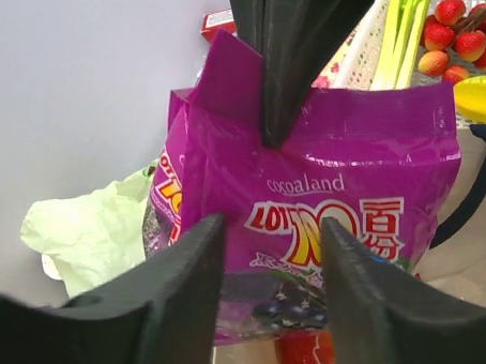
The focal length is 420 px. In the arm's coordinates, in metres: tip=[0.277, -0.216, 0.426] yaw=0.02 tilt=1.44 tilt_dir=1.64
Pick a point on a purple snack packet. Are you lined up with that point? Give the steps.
Purple snack packet: at (367, 160)
Going straight down, the gripper lands at: (281, 236)
Error right in the image ≈ 0.035 m
Error up in the image ≈ 0.028 m
Image right, in the arm's axes = (cos(yaw), sin(yaw)) = (cos(0.02), sin(0.02)) = (1.000, 0.020)
Image up, in the arm's axes = (-sin(yaw), cos(yaw)) = (-0.020, 1.000)
Move = error right × image right + error up × image up = 0.035 × (1.000, 0.020) + 0.028 × (-0.020, 1.000) = (0.034, 0.029) m
Goal = tip + move = (0.277, -0.216) + (0.034, 0.029) = (0.311, -0.187) m
Distance to move = √(0.034² + 0.029²) = 0.045 m
Lined up (within 0.02 m)? 0.045 ≥ 0.02, so no
